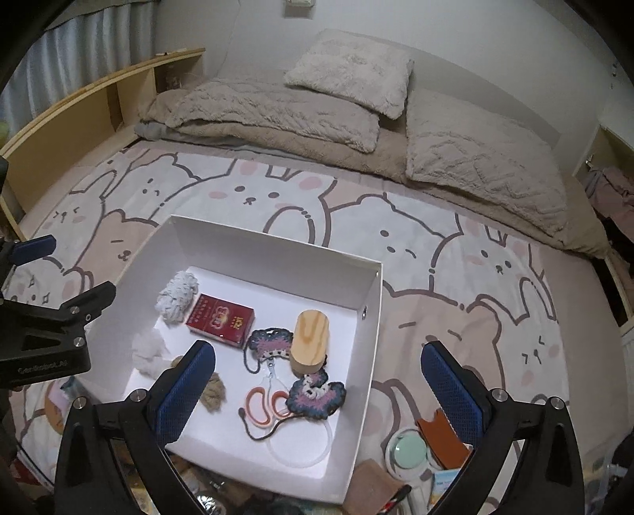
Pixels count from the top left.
Which is closest to the camera between the spot at pixel (340, 412) and the spot at pixel (275, 150)? Answer: The spot at pixel (340, 412)
Would the spot at pixel (380, 156) be farther from the viewpoint than the spot at pixel (449, 309)? Answer: Yes
From where this photo was taken, how far away is the spot at pixel (203, 328)? In cm, please. Answer: 30.1 cm
How far away from the viewer does the spot at pixel (436, 401) sit? In cm, please. Answer: 29.7 cm
Please report the distance between the lens and the spot at pixel (348, 266). In cm, please. Answer: 29.8 cm
